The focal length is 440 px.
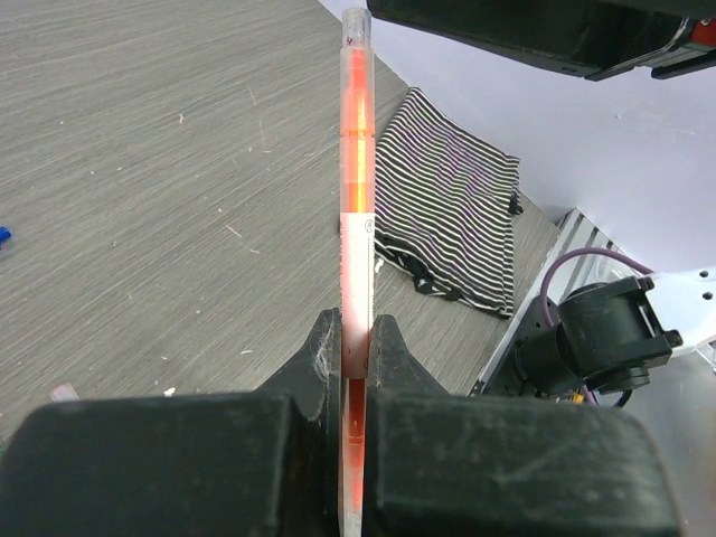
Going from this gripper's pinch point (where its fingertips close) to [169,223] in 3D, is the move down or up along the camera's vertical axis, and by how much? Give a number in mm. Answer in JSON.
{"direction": "up", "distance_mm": 58}

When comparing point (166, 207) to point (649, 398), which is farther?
point (649, 398)

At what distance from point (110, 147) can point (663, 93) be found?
615 millimetres

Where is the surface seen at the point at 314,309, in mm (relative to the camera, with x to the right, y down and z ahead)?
(-39, 35, 397)

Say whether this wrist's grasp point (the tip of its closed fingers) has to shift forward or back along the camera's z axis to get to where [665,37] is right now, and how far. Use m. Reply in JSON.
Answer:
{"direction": "back", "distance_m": 0.041}

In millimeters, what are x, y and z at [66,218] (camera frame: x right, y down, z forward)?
(-230, -41, 342)

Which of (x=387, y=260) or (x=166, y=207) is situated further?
(x=387, y=260)

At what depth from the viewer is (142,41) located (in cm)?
46.2

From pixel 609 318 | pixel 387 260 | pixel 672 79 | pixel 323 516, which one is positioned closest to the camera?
pixel 323 516

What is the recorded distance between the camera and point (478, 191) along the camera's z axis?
567mm

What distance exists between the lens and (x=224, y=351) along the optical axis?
345mm

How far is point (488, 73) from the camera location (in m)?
0.622

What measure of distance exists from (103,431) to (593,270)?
67.5 centimetres

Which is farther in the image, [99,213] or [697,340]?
[99,213]

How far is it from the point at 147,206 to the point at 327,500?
367mm

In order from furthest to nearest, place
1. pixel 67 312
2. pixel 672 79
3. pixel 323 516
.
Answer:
pixel 672 79 > pixel 67 312 > pixel 323 516

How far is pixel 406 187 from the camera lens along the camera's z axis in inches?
20.33

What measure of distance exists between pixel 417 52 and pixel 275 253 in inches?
17.16

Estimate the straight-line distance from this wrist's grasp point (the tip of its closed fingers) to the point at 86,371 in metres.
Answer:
0.243

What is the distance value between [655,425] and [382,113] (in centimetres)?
50.9

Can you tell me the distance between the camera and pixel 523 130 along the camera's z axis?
64.4cm

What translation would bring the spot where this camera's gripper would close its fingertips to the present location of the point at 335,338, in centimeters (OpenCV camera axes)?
(-0.4, 0.1, -3.2)

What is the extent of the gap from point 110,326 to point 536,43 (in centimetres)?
32.0

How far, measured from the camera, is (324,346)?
11.0 centimetres

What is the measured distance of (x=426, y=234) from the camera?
0.480 m

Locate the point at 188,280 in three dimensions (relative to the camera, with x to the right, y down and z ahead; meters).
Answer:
(-0.140, 0.008, 0.360)

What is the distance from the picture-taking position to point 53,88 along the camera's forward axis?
39.1 cm
